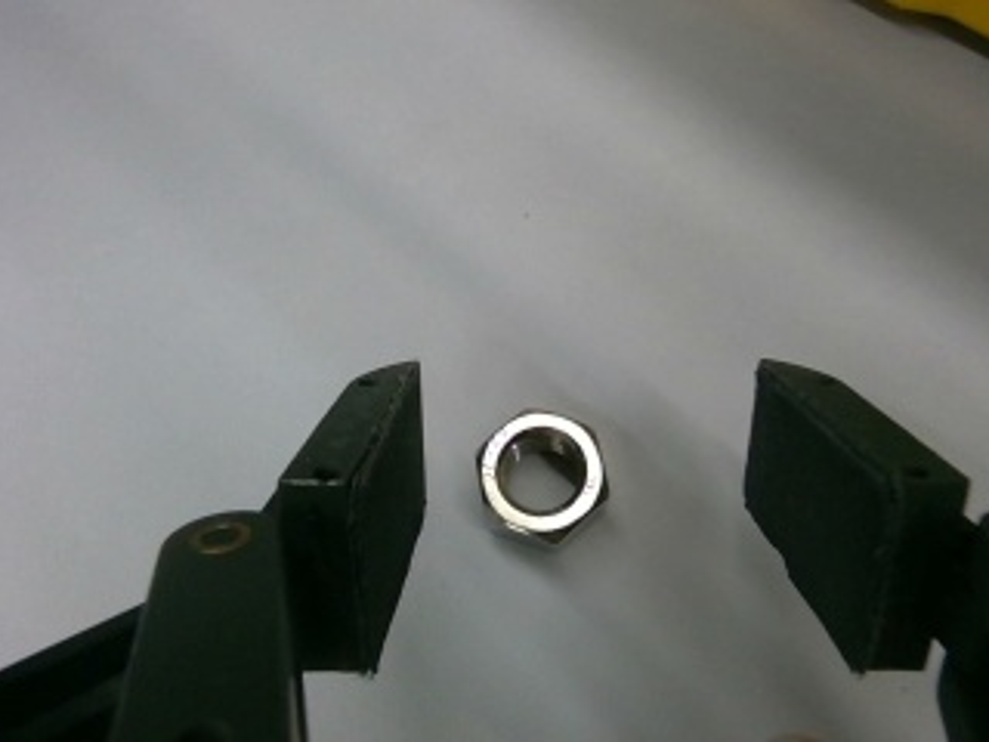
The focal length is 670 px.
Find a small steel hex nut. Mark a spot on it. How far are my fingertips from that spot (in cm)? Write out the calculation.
Where the fingertips would meet: at (583, 409), depth ≈ 11.2 cm
Small steel hex nut: at (542, 434), depth ≈ 11.9 cm
Ahead = object depth − fingertip depth = 11.9 − 11.2 = 0.7 cm
Right of the fingertips ≈ -0.7 cm
Down from the fingertips ≈ 0.5 cm
Straight-line distance = √(ahead² + right² + down²) = √(0.7² + (-0.7)² + 0.5²) = 1.1 cm
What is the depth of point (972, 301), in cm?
13.0
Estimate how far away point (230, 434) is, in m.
0.126
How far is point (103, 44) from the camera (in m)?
0.170
